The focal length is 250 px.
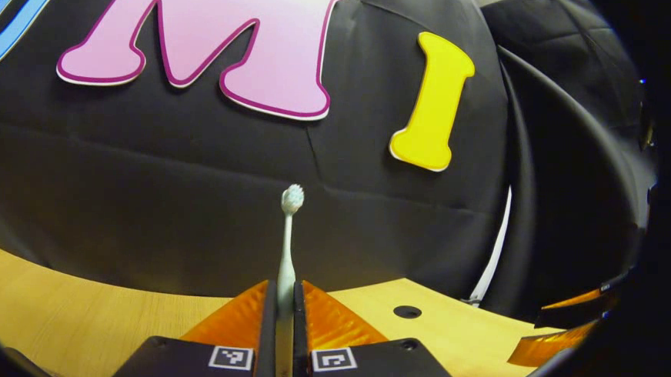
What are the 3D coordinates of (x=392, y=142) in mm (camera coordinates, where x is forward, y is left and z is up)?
(401, -98, 85)

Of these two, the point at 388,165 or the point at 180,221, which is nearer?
the point at 180,221

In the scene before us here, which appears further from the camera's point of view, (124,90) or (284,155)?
(284,155)

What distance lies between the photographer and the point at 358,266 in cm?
42.7

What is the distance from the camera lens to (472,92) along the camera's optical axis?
1.633 ft

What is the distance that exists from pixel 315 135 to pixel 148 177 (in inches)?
8.62

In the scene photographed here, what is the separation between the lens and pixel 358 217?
15.38 inches

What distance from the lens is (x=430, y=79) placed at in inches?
16.52

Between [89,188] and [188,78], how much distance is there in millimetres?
192

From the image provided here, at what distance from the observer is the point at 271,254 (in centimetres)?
33.5

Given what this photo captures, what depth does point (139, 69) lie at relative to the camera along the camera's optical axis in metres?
0.177

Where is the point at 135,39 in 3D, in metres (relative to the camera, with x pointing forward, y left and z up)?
(0.160, 0.219, 0.195)

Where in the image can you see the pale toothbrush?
[288, 231]

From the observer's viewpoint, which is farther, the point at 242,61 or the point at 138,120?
the point at 242,61

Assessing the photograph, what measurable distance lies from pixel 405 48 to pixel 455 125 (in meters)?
0.209

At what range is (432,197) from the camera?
481 mm

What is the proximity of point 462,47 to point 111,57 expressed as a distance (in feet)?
2.289

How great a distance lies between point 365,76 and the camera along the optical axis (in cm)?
35.2
